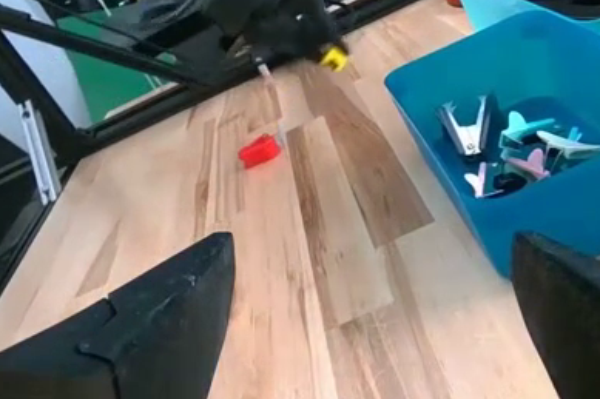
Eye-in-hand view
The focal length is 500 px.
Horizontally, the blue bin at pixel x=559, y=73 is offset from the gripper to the right.
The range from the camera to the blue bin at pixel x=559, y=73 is 364 millimeters.
